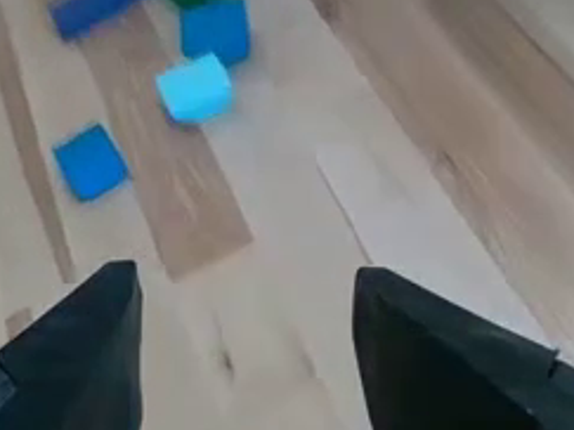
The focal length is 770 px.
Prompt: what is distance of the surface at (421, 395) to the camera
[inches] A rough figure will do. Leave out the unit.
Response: 3

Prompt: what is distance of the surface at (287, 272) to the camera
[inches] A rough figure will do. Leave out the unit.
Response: 14

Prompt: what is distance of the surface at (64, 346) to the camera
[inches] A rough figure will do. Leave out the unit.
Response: 3

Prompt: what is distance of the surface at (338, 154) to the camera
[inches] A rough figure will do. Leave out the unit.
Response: 15

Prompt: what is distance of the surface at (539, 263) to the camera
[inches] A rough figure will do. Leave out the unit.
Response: 13

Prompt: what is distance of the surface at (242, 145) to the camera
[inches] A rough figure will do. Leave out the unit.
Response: 16

